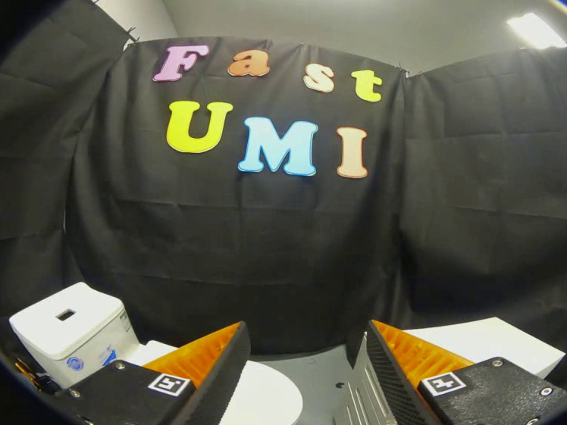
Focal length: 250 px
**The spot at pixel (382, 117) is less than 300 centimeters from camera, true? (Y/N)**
Y

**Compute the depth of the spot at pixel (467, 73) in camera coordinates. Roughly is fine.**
Roughly 87 centimeters

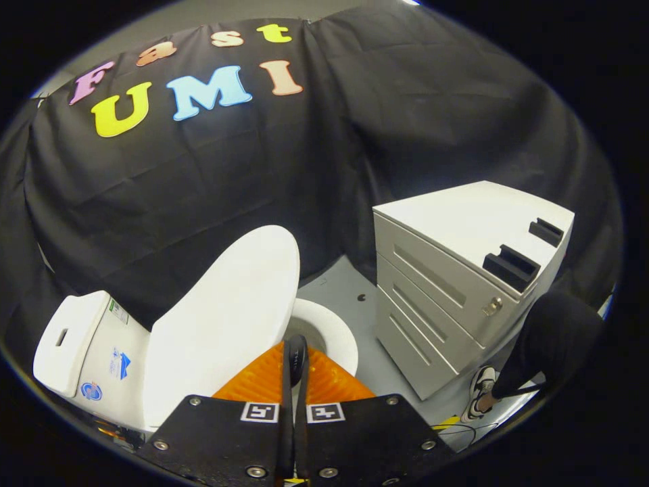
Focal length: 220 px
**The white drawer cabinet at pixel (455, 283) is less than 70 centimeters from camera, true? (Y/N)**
Y

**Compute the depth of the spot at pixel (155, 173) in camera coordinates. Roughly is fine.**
Roughly 68 centimeters

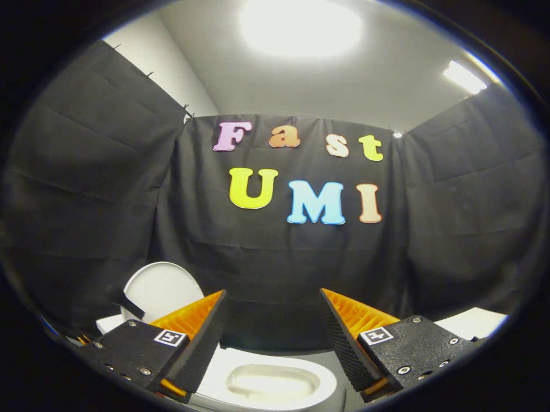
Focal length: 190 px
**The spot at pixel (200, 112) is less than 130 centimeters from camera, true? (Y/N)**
N

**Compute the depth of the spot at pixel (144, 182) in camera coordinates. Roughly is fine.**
Roughly 102 centimeters

